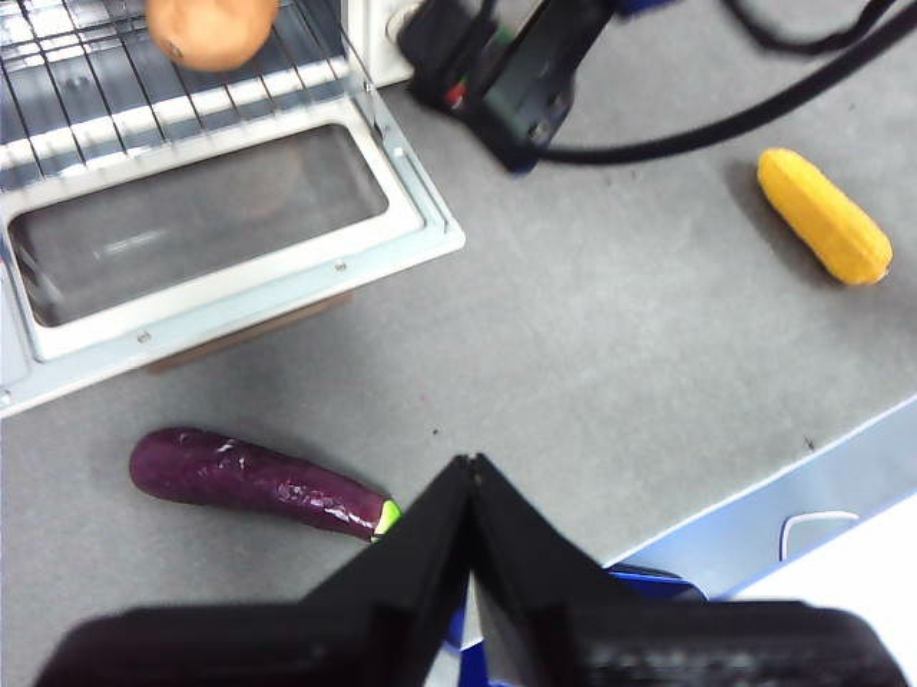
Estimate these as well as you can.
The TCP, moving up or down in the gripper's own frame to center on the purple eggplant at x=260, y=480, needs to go 13.3 centimeters down.
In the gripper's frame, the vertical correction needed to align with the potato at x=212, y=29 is 11.1 centimeters up.
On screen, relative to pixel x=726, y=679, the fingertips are higher.
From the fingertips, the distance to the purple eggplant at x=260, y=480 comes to 28.2 centimeters.
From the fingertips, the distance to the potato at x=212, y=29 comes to 37.6 centimeters.
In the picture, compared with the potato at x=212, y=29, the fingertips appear lower.
